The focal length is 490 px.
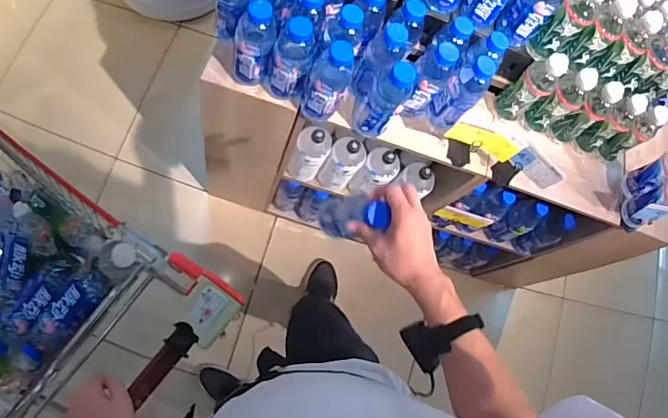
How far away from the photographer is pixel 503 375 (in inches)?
20.49

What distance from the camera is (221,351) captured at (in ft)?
4.689

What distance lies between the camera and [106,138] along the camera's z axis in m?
1.497

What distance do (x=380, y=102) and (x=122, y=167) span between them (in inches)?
39.80

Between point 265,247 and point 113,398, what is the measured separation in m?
1.091

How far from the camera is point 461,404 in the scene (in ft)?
1.759

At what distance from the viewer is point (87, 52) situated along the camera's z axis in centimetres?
155.0

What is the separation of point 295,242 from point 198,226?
0.321m

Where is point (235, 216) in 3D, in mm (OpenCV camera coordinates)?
(-328, 29, 1608)

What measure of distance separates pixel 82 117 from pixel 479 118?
1.261 meters

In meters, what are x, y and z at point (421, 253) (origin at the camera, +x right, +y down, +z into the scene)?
(0.110, 0.058, 0.615)

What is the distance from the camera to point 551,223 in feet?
3.797

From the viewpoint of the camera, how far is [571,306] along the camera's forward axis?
1710 mm

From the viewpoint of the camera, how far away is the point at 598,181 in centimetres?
100.4

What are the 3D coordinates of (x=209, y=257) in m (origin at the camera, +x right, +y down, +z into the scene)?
(-0.403, 0.163, 1.565)

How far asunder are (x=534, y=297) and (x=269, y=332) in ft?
3.181

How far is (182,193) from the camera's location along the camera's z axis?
1.521 m
